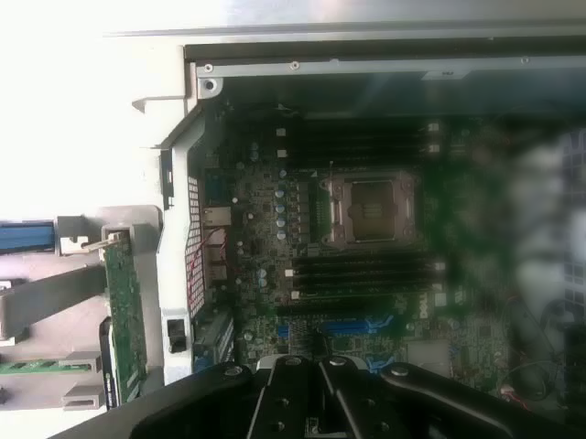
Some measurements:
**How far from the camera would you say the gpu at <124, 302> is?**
about 31.5 centimeters

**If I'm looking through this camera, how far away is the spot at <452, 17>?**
about 36.7 centimeters

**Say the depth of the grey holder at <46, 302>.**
about 27.7 centimeters

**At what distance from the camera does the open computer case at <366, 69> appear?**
about 20.9 centimeters

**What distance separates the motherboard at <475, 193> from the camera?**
about 36.4 centimeters

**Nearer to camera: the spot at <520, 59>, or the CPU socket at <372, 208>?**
the spot at <520, 59>

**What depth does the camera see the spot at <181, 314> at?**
about 20.9 centimeters

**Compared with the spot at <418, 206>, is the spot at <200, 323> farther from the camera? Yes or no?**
no

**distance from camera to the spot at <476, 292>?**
about 36.7 centimeters

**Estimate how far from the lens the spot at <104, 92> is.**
about 36.6 centimeters

